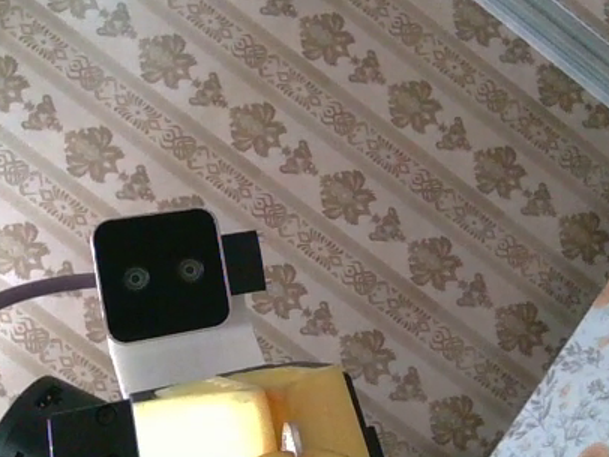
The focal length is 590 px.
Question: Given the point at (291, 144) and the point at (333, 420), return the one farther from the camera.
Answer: point at (291, 144)

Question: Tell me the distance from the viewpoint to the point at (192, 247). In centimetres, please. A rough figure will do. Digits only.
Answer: 20

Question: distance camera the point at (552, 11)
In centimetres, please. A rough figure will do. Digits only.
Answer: 73

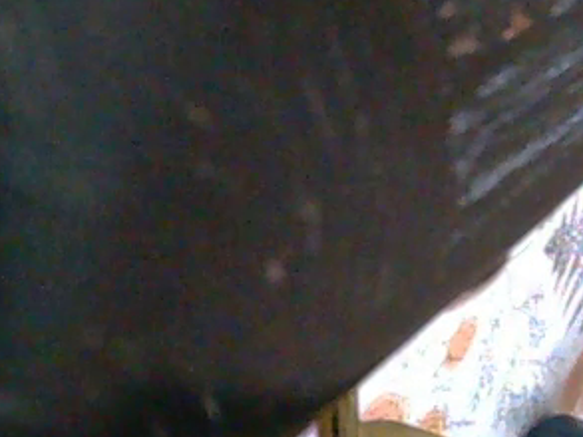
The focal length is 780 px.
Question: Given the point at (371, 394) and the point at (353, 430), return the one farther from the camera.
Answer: point at (371, 394)

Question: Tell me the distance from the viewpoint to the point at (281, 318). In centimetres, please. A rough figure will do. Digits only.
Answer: 5

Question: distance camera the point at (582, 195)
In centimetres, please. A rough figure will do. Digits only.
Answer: 34

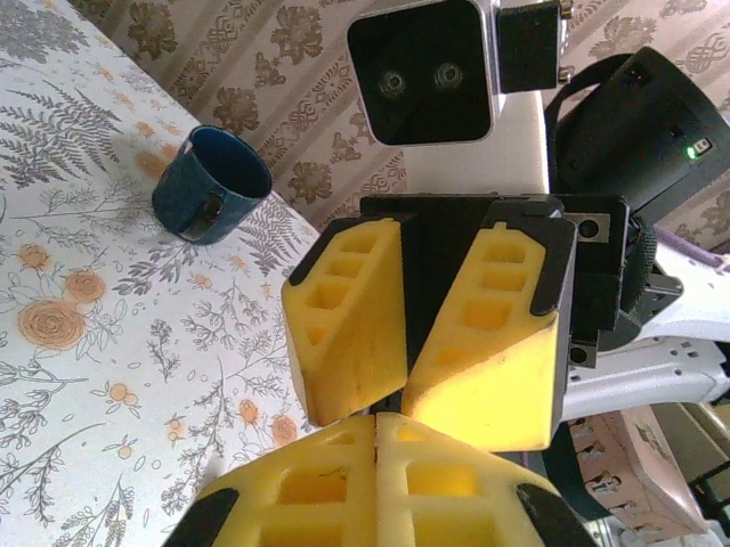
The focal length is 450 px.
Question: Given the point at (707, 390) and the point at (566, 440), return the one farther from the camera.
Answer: point at (566, 440)

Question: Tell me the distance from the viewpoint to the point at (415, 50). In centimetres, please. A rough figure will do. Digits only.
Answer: 13

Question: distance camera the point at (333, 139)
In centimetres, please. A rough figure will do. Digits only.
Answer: 62

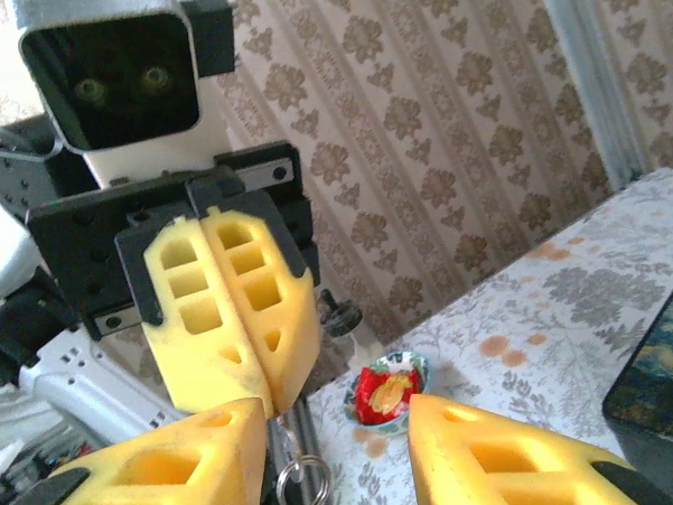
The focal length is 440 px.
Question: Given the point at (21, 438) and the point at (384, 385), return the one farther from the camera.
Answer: point at (21, 438)

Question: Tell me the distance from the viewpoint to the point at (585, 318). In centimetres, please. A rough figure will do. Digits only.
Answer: 54

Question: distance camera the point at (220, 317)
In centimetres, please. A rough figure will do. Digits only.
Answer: 13

